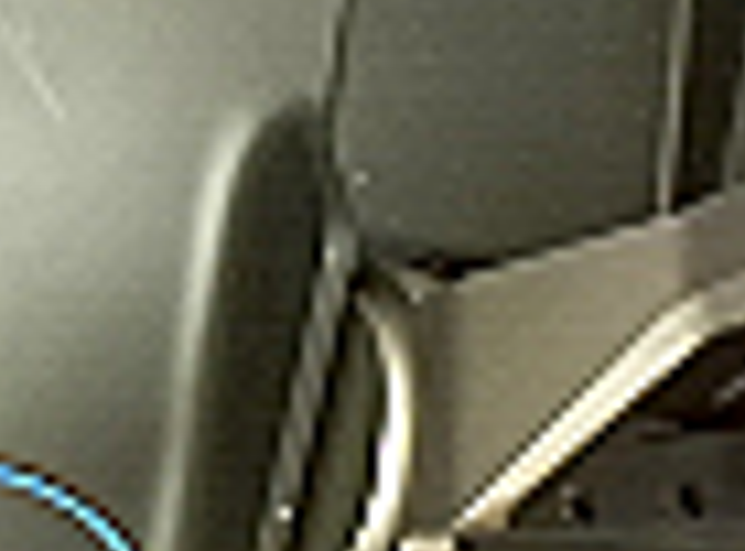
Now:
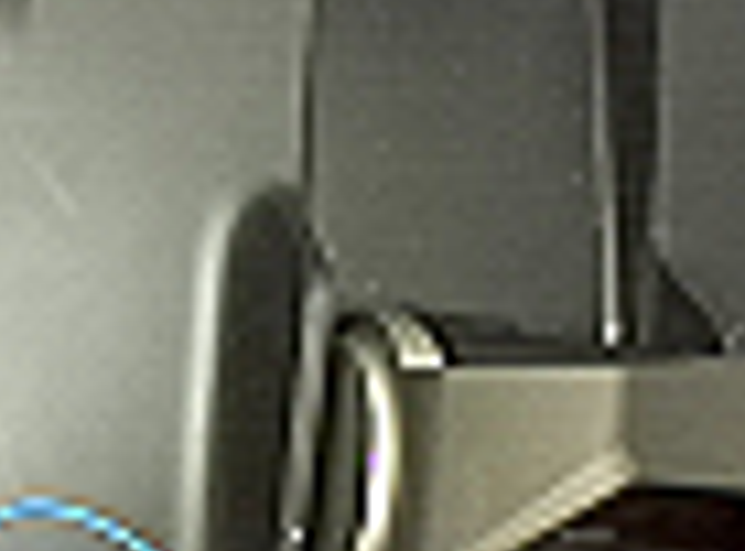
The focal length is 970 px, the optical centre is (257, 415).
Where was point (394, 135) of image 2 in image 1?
[442, 42]
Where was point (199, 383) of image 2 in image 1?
[190, 330]
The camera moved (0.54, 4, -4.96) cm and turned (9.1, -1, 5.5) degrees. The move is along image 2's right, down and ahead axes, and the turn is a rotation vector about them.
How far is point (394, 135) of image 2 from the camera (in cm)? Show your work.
In image 1: (442, 42)
Lens distortion: small
Corrected for the turn = (442, 42) rotated by (-9.1, 1, -5.5) degrees = (423, 193)
Shift in y = 193 - 135 = 58 px
Pixels from centre = 193 - 415 = -222 px
Depth = (focal length · move down - pixels from centre · move ahead) / shift = (970 · 4 - (-222) · (-4.96)) / 58 = (3880 - 1101.12) / 58 = 2778.88 / 58 = 47.9 cm
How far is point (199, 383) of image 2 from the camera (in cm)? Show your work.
In image 1: (190, 330)
Lens distortion: small
Corrected for the turn = (190, 330) rotated by (-9.1, 1, -5.5) degrees = (207, 490)
Shift in y = 490 - 383 = 107 px
Pixels from centre = 490 - 415 = 75 px
Depth = (focal length · move down - pixels from centre · move ahead) / shift = (970 · 4 - 75 · (-4.96)) / 107 = (3880 - (-372)) / 107 = 4252 / 107 = 39.7 cm
